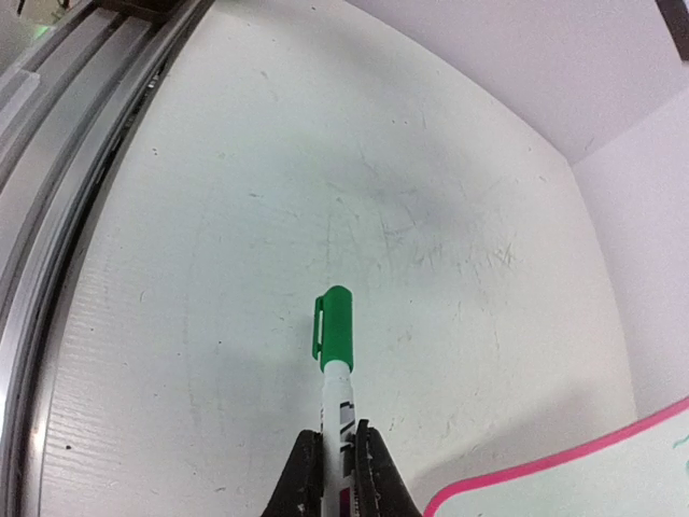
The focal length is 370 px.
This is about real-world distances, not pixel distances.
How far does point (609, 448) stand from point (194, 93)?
0.330m

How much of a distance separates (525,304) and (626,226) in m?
0.447

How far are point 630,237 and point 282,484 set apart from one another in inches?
29.55

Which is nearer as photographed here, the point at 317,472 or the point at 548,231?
the point at 317,472

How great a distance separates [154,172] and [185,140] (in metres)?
0.033

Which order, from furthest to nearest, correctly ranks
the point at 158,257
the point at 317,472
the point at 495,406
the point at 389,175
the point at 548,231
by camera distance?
the point at 548,231 > the point at 389,175 > the point at 495,406 > the point at 158,257 > the point at 317,472

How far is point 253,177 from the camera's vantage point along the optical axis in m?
0.227

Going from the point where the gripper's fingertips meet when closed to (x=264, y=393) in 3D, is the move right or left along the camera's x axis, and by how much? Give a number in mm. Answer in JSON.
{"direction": "left", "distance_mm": 38}

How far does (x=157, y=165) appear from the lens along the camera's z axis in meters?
0.195

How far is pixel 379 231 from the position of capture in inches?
10.47

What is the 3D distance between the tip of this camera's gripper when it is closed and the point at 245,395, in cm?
9.1

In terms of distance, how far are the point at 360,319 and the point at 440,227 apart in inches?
5.01

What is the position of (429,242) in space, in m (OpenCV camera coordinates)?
(0.074, -0.014, 0.290)

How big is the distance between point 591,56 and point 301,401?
0.682m

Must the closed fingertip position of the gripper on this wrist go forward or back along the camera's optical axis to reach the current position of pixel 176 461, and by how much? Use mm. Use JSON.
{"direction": "forward", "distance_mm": 47}

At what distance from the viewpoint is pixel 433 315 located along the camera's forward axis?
0.260 meters

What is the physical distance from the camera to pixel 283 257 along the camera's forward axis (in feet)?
0.706

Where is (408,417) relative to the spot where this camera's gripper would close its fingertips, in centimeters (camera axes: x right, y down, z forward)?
(4.2, 4.6, 12.0)

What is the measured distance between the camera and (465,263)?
30.7 centimetres

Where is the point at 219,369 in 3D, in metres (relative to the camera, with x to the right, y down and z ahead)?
(-0.057, 0.053, 0.170)

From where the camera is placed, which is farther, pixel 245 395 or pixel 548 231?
pixel 548 231

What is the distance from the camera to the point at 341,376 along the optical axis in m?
0.109

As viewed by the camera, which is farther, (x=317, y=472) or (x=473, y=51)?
(x=473, y=51)

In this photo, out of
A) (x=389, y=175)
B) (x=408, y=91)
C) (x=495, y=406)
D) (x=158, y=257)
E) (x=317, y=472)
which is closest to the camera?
(x=317, y=472)

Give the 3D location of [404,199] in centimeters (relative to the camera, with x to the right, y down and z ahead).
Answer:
(5.5, -4.9, 29.6)

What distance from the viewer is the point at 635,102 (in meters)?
0.525

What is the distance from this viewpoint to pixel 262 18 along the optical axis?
1.023 ft
